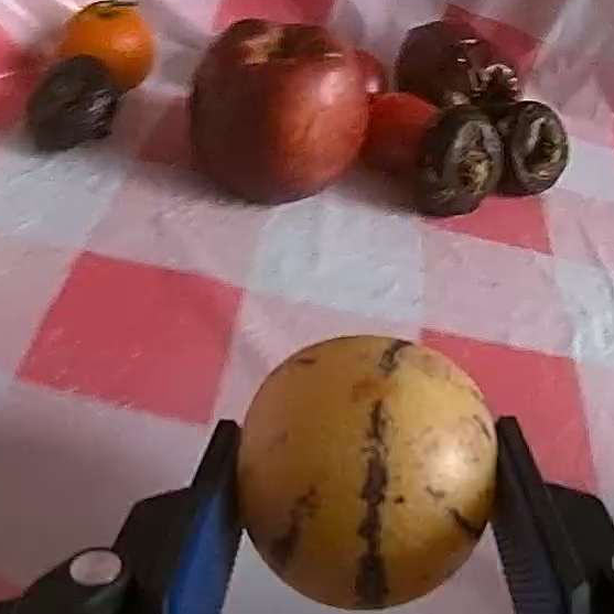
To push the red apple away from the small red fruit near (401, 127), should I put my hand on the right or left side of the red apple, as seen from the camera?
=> Right.
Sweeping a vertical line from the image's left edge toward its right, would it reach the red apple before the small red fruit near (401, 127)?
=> Yes.
